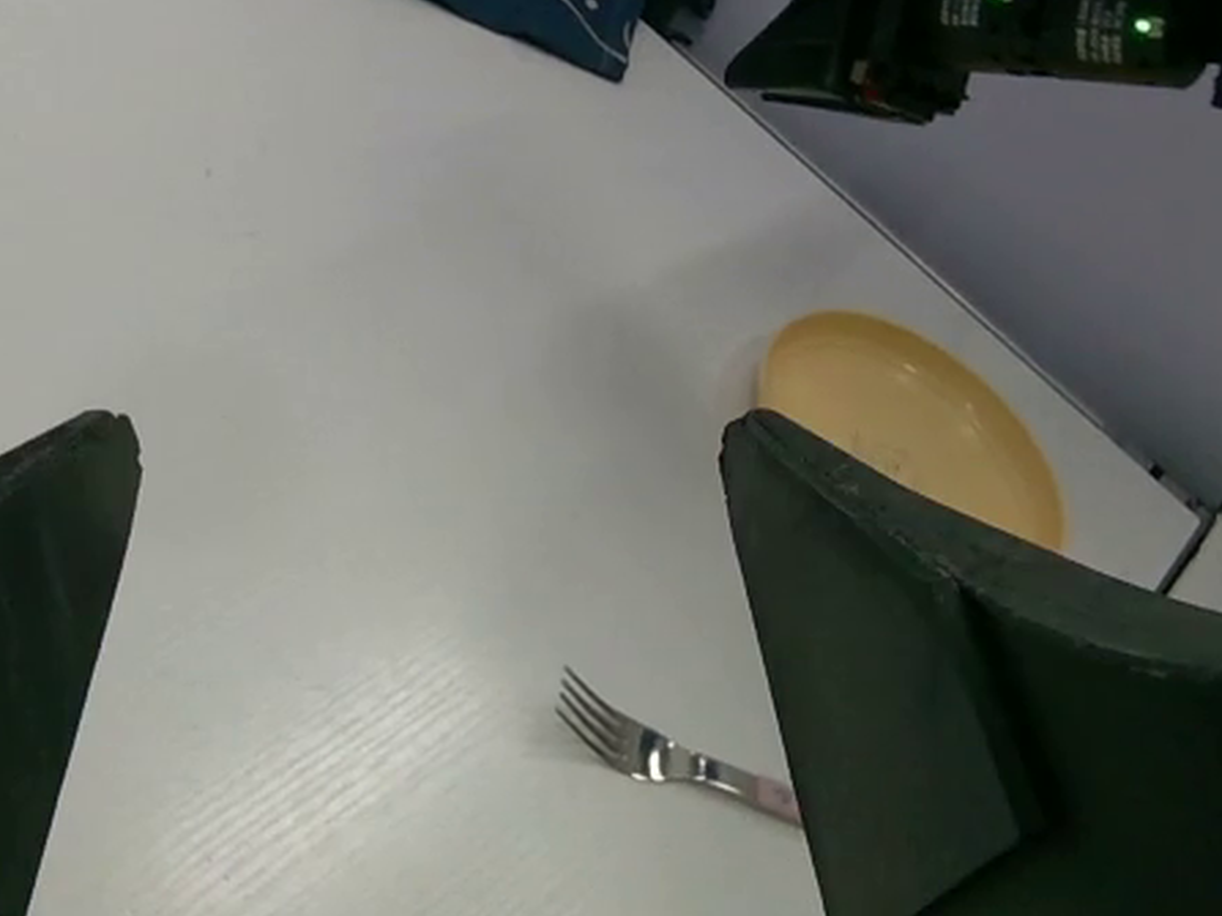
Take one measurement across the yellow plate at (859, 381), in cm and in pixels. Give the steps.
Real size ≈ 18.7 cm
Edge pixels: (779, 335), (1060, 495)
Size in the image = √((1060 − 779)² + (495 − 335)²) = 323 px
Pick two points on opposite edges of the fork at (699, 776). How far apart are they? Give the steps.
Real size ≈ 10.6 cm
Edge pixels: (559, 701), (778, 819)
Size in the image = √((778 − 559)² + (819 − 701)²) = 249 px
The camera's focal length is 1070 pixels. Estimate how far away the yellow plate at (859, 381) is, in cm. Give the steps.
Distance from the camera = focal length × real size ÷ size in the image = 1070 × 18.7 ÷ 323 = 61.9 cm
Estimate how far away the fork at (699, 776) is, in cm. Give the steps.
Distance from the camera = focal length × real size ÷ size in the image = 1070 × 10.6 ÷ 249 = 45.6 cm
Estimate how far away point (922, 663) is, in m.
0.084
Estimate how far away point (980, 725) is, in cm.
7.5
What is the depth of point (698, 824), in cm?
44.1
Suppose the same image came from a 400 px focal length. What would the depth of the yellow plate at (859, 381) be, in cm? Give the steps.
Distance from the camera = focal length × real size ÷ size in the image = 400 × 18.7 ÷ 323 = 23.2 cm
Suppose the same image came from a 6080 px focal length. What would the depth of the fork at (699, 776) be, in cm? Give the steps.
Distance from the camera = focal length × real size ÷ size in the image = 6080 × 10.6 ÷ 249 = 258.8 cm
